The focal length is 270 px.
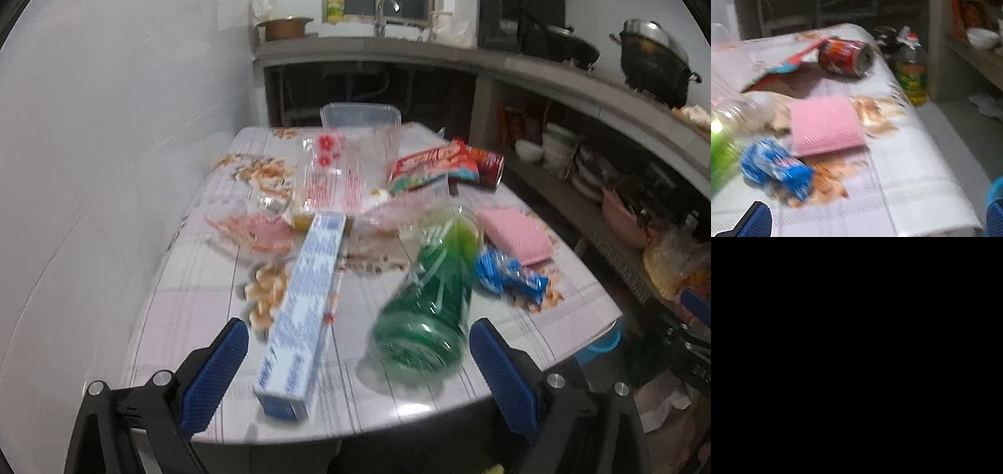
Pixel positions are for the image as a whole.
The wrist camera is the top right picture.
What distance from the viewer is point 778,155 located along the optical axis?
0.26 m

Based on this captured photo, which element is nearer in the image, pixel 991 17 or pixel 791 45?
pixel 791 45

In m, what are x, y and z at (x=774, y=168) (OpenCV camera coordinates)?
(-0.080, 0.046, 0.244)

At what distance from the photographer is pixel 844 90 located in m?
0.43

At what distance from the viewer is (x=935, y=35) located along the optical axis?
3.625 feet

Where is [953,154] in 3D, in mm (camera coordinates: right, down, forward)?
(363, 133, 952)

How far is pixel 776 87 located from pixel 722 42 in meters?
0.11

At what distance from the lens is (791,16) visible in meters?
1.57

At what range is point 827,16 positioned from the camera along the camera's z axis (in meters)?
1.48

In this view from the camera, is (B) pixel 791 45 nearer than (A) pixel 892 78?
No

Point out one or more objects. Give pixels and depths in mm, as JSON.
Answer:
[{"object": "pink cloth", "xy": [826, 127], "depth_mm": 294}, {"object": "oil bottle", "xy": [912, 69], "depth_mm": 1161}]

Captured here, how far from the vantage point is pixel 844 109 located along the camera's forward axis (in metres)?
0.32

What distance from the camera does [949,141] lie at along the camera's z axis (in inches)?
40.06

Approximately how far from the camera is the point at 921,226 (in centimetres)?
20.6

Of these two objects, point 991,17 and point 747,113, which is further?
point 991,17

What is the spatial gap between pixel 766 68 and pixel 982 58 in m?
0.69

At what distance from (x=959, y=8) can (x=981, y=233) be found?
0.85 metres

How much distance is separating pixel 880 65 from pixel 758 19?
1308mm
